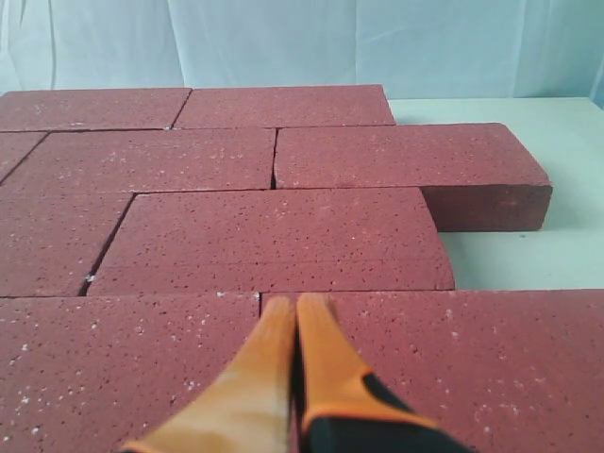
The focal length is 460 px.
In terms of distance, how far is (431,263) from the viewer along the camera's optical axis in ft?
1.027

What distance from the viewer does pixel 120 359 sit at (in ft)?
0.844

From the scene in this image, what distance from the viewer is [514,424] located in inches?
8.76

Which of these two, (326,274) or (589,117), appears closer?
(326,274)

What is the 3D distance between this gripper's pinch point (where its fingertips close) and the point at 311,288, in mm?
178

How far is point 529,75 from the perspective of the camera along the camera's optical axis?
660 millimetres

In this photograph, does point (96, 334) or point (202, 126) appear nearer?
point (96, 334)

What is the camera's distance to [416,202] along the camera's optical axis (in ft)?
1.221

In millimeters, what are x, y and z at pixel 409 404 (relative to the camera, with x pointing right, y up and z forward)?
(54, -98, 232)

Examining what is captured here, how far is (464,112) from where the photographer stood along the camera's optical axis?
0.631m

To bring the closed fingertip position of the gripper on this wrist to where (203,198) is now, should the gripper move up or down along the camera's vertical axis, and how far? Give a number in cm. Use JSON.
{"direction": "up", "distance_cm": 3.9}

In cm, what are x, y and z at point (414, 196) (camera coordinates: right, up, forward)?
(9.3, 0.9, 37.8)

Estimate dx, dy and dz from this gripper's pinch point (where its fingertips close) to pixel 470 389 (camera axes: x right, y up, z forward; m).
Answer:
(0.086, -0.060, 0.117)

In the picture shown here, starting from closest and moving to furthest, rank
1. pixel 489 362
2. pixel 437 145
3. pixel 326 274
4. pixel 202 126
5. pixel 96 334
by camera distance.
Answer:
pixel 489 362 → pixel 96 334 → pixel 326 274 → pixel 437 145 → pixel 202 126

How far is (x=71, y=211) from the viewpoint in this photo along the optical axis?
373 millimetres

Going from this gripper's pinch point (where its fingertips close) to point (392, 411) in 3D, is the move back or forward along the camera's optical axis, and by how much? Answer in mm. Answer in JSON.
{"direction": "back", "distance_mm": 51}

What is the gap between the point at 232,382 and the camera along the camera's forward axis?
7.7 centimetres

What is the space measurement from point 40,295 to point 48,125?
0.275m

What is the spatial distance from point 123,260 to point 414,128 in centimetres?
30.9

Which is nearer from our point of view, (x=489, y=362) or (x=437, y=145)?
(x=489, y=362)

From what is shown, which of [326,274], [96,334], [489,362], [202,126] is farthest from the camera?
[202,126]

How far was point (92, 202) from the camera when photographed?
1.261ft

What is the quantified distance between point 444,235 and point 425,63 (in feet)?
1.105

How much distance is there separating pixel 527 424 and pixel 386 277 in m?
0.112

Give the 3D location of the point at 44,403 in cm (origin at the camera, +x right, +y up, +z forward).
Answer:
(-13.0, -9.9, 23.8)

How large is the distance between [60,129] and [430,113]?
45.3cm

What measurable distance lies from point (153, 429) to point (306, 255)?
0.144 metres
